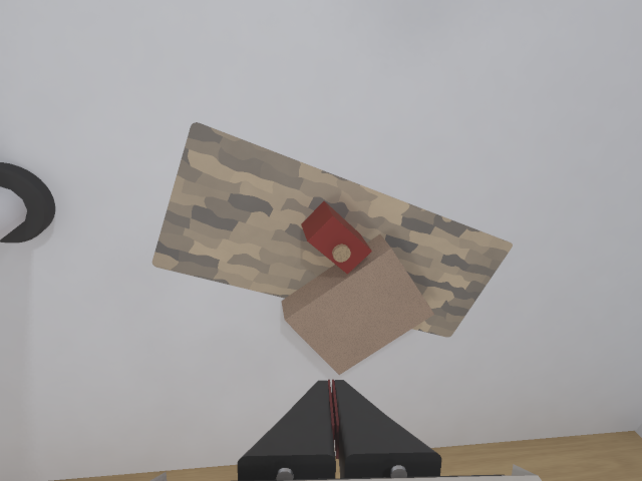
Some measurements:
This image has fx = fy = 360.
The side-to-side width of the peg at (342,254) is 0.023 meters.
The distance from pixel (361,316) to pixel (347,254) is 0.117 meters.
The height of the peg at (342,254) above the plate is 0.006 meters.
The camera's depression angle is 61°.
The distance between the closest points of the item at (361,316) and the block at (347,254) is 0.010 meters.
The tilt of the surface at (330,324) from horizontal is 0°.
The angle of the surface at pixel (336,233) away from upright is 90°.
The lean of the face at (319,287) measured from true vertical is 0°.
